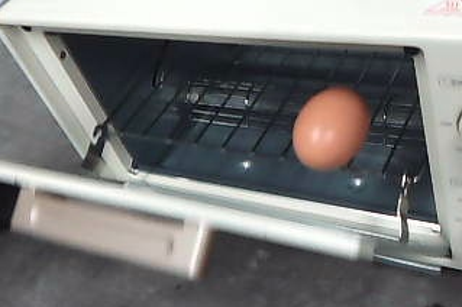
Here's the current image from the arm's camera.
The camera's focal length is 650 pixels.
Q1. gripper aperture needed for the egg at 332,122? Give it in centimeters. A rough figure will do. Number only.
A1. 5

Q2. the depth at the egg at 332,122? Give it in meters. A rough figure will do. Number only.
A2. 0.39

